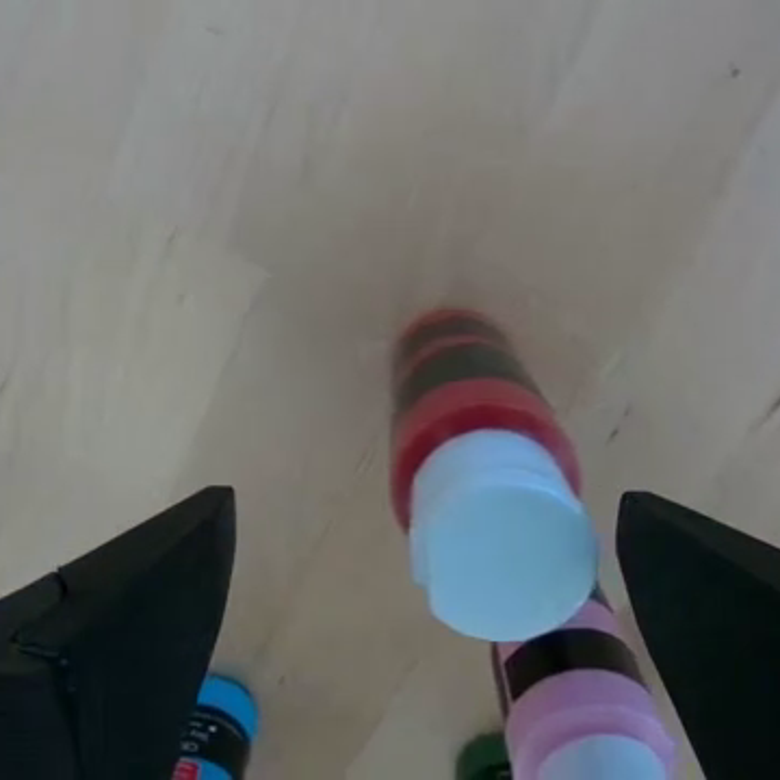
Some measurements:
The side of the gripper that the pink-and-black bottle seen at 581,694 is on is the right.
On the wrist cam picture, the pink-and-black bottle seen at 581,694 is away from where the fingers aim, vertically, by 5.2 cm down.
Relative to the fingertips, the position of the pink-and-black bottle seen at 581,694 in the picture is lower.
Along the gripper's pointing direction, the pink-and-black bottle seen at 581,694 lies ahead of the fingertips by 1.9 cm.
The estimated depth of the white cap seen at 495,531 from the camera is 10.0 cm.
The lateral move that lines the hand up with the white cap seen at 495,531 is 0.9 cm right.
